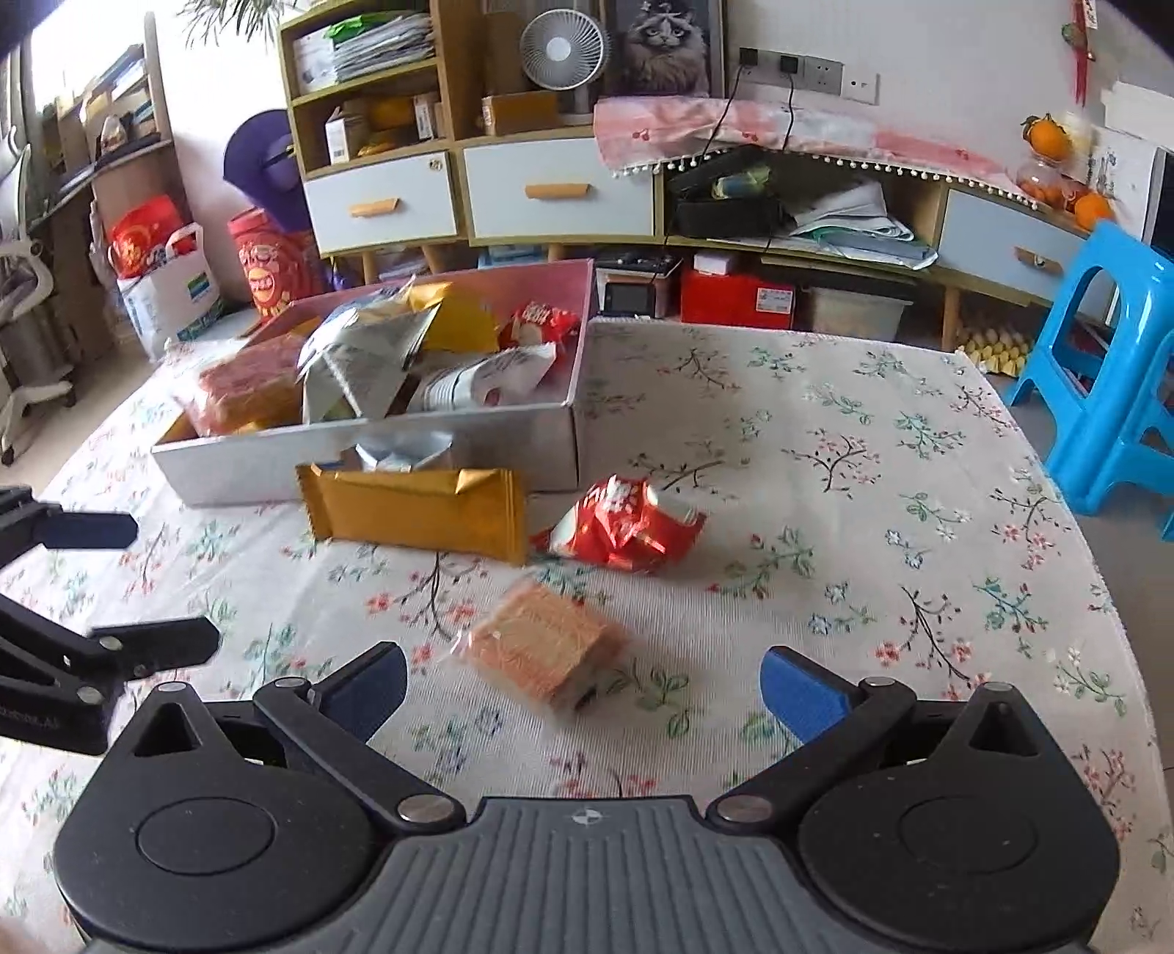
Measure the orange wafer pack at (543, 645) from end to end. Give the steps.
Real span ≈ 4.2 cm
Edge pixels: (496, 608), (596, 686)
Span in pixels = √((596 − 496)² + (686 − 608)²) = 127 px
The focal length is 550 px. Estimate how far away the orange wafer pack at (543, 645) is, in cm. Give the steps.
Distance from the camera = focal length × real span ÷ span in pixels = 550 × 4.2 ÷ 127 = 18.2 cm
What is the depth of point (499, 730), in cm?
17.0
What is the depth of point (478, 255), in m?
1.09
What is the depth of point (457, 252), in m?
1.08
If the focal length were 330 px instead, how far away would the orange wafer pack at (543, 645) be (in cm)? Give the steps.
Distance from the camera = focal length × real span ÷ span in pixels = 330 × 4.2 ÷ 127 = 10.9 cm
